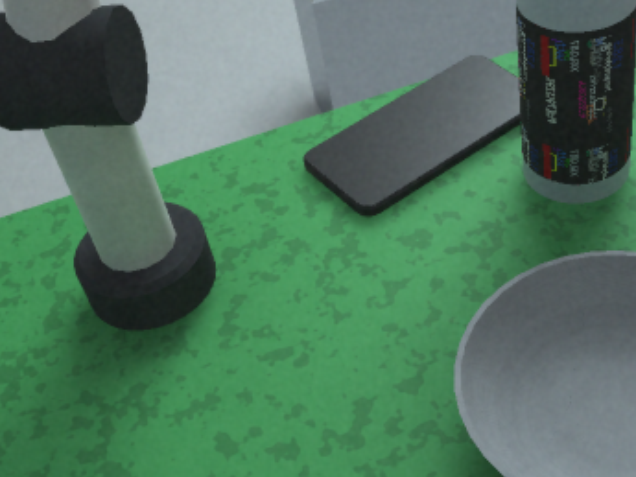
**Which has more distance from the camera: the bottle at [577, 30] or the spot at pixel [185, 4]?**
the spot at pixel [185, 4]

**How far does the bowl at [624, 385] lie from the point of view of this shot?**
515 mm

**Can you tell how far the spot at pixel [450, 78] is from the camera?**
696 mm

